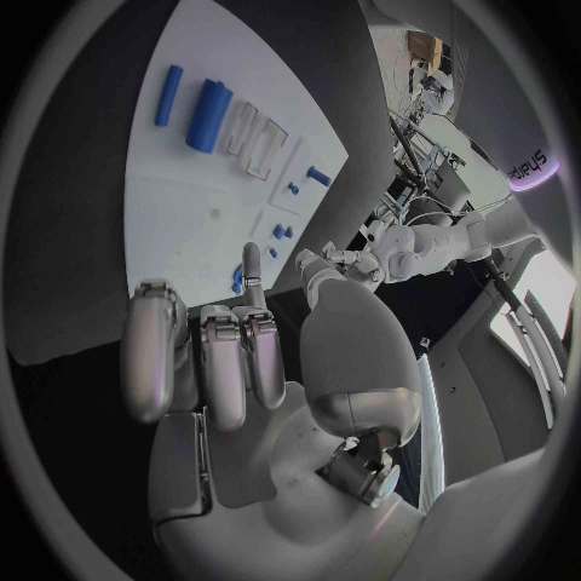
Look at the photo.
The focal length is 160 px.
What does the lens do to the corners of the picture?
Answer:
Darkens them to black
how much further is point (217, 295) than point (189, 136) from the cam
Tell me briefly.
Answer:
By about 241 mm.
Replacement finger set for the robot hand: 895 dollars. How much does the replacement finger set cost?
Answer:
The replacement finger set costs 895 dollars.
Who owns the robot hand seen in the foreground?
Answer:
I can't tell from the photo who owns it.
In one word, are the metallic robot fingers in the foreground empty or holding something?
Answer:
Empty
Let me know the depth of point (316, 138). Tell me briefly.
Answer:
Around 240 mm.
